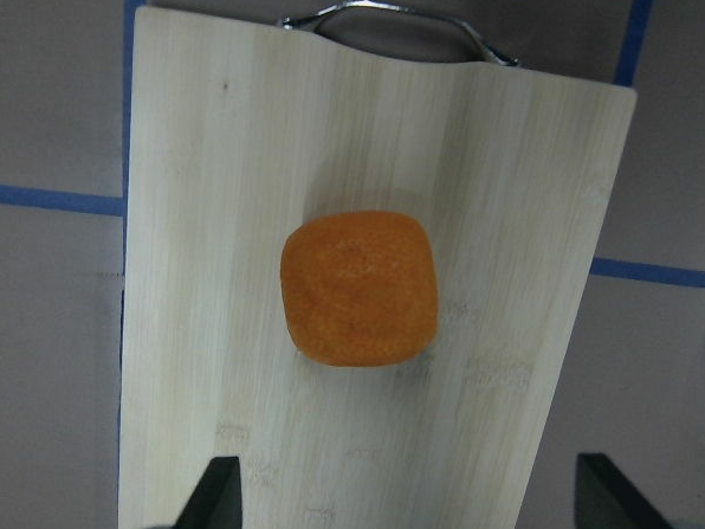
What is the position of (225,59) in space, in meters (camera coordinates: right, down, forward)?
(-0.050, -0.080, 0.216)

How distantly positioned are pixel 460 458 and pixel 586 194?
14.6cm

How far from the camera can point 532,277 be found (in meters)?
0.249

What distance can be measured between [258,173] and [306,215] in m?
0.027

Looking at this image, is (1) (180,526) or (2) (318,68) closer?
(1) (180,526)

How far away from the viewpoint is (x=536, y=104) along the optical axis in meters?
0.225

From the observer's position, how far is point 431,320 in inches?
8.39

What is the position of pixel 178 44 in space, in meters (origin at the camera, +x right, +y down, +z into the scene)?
(-0.068, -0.086, 0.215)

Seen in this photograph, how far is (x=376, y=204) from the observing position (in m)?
0.235

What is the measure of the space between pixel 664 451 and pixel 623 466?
24mm

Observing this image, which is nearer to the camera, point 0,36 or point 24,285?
point 0,36

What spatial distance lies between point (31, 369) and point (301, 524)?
16.1 cm

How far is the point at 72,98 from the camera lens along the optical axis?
0.232m

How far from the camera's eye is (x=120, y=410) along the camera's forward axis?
0.926 feet

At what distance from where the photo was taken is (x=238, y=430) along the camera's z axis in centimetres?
27.3

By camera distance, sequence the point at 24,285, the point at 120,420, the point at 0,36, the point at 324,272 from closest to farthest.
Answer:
the point at 324,272
the point at 0,36
the point at 24,285
the point at 120,420

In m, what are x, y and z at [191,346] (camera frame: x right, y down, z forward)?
(-0.076, 0.038, 0.258)

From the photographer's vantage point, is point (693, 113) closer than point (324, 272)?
No

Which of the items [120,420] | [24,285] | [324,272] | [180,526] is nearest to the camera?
[180,526]

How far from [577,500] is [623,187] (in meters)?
0.153

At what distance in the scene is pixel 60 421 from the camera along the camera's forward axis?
0.287 metres

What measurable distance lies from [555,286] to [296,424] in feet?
0.465

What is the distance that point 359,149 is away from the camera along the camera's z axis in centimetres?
22.8
